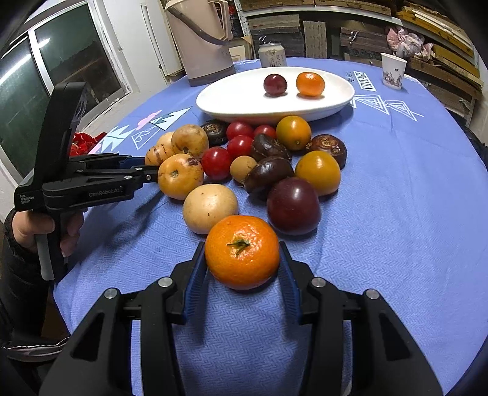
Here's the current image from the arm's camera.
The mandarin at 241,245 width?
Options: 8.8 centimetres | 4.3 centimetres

4.3 centimetres

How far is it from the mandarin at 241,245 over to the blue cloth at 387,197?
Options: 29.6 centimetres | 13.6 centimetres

13.6 centimetres

